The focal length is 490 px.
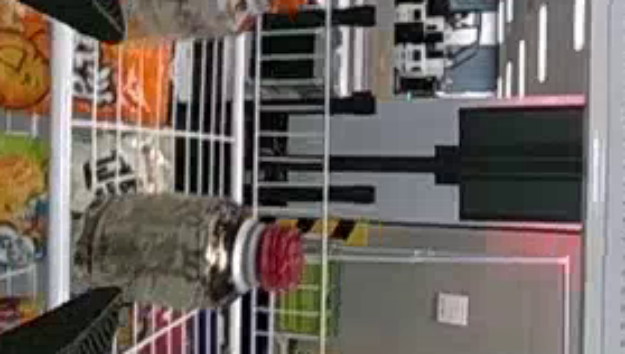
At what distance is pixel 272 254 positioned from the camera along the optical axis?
0.28 meters

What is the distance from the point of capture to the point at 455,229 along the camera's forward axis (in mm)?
2041

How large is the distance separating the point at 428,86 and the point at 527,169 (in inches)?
284.29

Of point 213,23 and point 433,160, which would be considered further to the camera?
point 433,160

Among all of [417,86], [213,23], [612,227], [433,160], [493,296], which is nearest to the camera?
[213,23]

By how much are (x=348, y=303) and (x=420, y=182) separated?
621mm

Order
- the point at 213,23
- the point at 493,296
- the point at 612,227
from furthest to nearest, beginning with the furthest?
the point at 493,296
the point at 612,227
the point at 213,23

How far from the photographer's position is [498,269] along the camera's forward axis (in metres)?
1.98

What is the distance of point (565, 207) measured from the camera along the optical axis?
1.31 metres

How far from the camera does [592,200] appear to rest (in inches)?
16.97

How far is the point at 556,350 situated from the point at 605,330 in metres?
1.73

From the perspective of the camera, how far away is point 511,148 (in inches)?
50.50

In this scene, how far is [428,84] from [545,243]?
658.0 cm

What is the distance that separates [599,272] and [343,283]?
5.838 ft

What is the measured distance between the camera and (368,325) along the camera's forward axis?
2136 mm

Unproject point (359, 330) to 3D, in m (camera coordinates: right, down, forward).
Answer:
(0.206, 0.674, 2.148)

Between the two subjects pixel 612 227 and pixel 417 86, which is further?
pixel 417 86

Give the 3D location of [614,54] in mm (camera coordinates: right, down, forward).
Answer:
(268, -108, 422)

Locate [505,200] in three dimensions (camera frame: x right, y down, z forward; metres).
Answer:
(0.538, 0.065, 1.353)

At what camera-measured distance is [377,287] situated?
212.5cm

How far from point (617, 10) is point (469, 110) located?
100.6cm

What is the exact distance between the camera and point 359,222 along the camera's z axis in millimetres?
2117

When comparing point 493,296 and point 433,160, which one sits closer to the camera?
point 433,160
